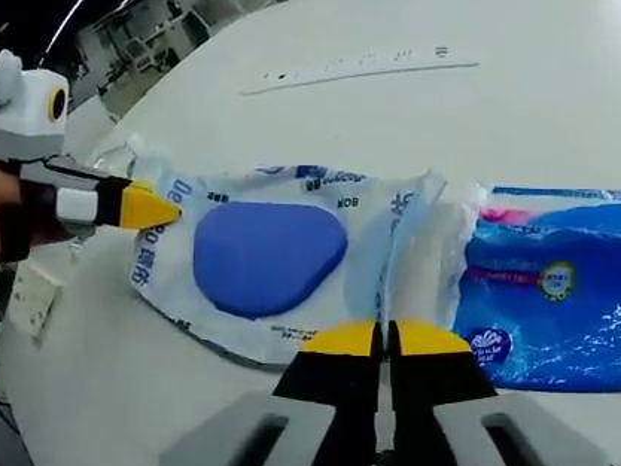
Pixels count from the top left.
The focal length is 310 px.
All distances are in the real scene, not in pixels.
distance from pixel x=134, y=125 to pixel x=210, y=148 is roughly 13.4 inches
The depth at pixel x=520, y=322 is 4.2 inches.
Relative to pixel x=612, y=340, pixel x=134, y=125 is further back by 17.6 inches.
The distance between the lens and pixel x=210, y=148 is 12.5 inches.
